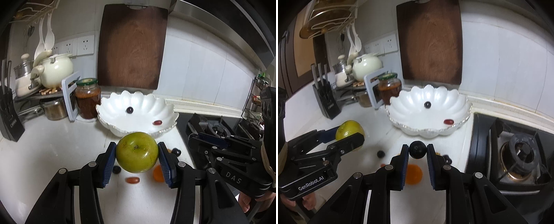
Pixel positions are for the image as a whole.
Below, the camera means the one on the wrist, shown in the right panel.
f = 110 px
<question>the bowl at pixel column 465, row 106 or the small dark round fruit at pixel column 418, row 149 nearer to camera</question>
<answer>The small dark round fruit</answer>
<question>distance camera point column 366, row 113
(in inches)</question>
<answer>18.2 in</answer>
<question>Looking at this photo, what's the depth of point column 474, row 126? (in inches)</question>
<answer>12.5 in</answer>
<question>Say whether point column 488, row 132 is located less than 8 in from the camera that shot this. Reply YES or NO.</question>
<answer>NO</answer>
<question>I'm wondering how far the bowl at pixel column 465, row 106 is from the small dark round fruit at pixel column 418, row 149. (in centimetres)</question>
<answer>27.9 cm</answer>
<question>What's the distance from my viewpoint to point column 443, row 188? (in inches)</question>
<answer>2.6 in</answer>
